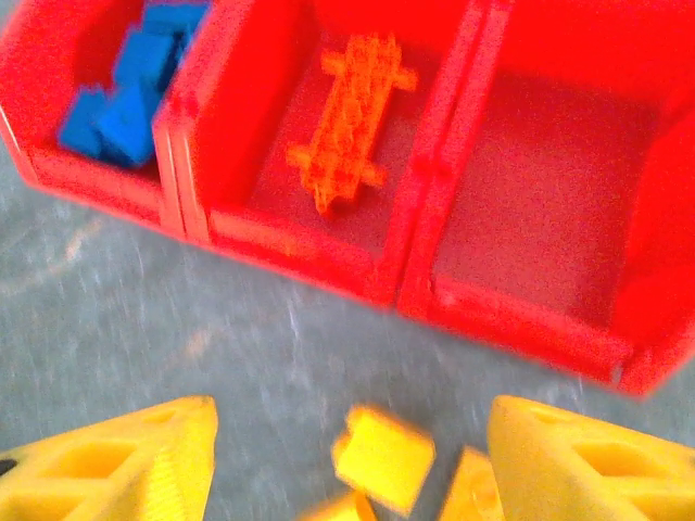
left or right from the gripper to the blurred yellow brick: Right
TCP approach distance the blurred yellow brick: 6.8 centimetres
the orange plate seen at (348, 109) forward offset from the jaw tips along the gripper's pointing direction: 19.1 centimetres
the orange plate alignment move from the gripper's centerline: Left 0.3 centimetres; up 4.2 centimetres
